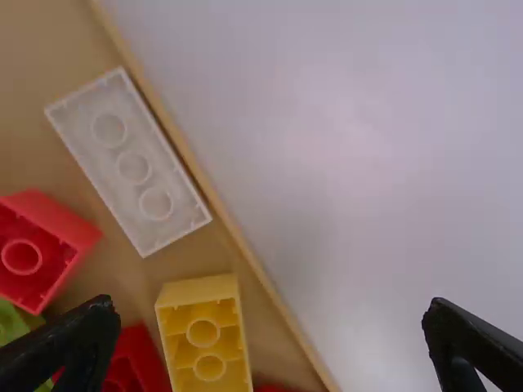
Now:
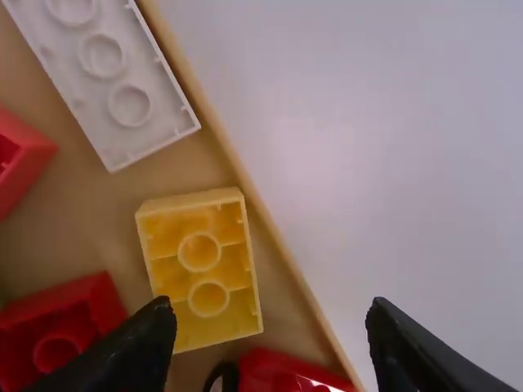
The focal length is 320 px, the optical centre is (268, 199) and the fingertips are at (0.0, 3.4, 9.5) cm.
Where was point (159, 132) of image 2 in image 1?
[179, 224]
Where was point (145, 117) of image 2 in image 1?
[168, 213]
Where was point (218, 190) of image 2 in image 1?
[222, 278]
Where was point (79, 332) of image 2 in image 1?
[122, 377]
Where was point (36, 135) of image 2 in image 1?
[87, 229]
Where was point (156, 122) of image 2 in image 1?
[176, 216]
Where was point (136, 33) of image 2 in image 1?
[160, 150]
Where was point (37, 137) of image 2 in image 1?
[89, 237]
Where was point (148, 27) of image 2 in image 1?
[169, 146]
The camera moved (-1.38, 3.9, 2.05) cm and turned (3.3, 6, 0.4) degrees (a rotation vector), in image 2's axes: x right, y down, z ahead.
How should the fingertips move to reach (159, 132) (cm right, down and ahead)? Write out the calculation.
Same point in image 1: (179, 224)
Lens distortion: small
With the camera's turn undone = (179, 224) rotated by (-3.3, -6, -0.4) degrees = (141, 245)
Shift in y = 245 − 132 = 113 px
Pixels from centre = 245 − 199 = 46 px
Depth = (focal length × move down − pixels from centre × move ahead) / shift = (320 × 3.9 − 46 × 2.05) / 113 = (1248 − 94.3) / 113 = 1153.7 / 113 = 10.2 cm
Right of the camera = (x − centre x) × depth / focal length = (159 − 268) × 10.2 / 320 = -3.5 cm
Down from the camera = (y − centre y) × depth / focal length = (132 − 199) × 10.2 / 320 = -2.1 cm
Offset = (right, down, depth) − fingertips = (-3.5, -2.1, 10.2) − (0.0, 3.4, 9.5) = (-3.5, -5.5, 0.7) cm
Between the fingers? no
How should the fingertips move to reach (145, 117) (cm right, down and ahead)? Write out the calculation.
Same point in image 1: (168, 213)
Lens distortion: small
With the camera's turn undone = (168, 213) rotated by (-3.3, -6, -0.4) degrees = (129, 233)
Shift in y = 233 − 117 = 116 px
Pixels from centre = 233 − 199 = 34 px
Depth = (focal length × move down − pixels from centre × move ahead) / shift = (320 × 3.9 − 34 × 2.05) / 116 = (1248 − 69.7) / 116 = 1178.3 / 116 = 10.2 cm
Right of the camera = (x − centre x) × depth / focal length = (145 − 268) × 10.2 / 320 = -3.9 cm
Down from the camera = (y − centre y) × depth / focal length = (117 − 199) × 10.2 / 320 = -2.6 cm
Offset = (right, down, depth) − fingertips = (-3.9, -2.6, 10.2) − (0.0, 3.4, 9.5) = (-3.9, -6.0, 0.7) cm
Between the fingers? no
